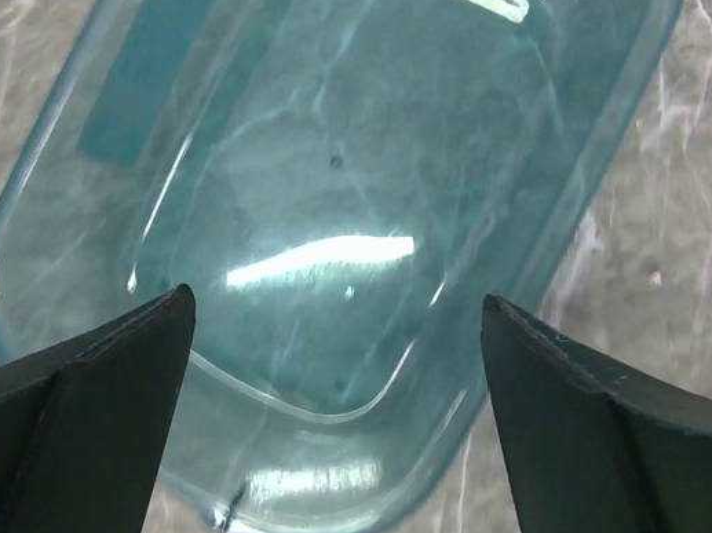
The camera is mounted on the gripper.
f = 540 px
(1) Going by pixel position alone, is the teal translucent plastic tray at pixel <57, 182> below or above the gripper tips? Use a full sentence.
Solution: The teal translucent plastic tray at pixel <57, 182> appears above the gripper tips in the photo.
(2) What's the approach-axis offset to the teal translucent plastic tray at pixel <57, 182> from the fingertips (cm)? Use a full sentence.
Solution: Counting only the direction the gripper points, the teal translucent plastic tray at pixel <57, 182> is ahead of the jaw tips by 17.0 cm.
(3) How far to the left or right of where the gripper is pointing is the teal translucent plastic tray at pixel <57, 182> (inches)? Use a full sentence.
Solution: The TCP must translate sideways to align with the teal translucent plastic tray at pixel <57, 182>, by 7.6 in to the left.
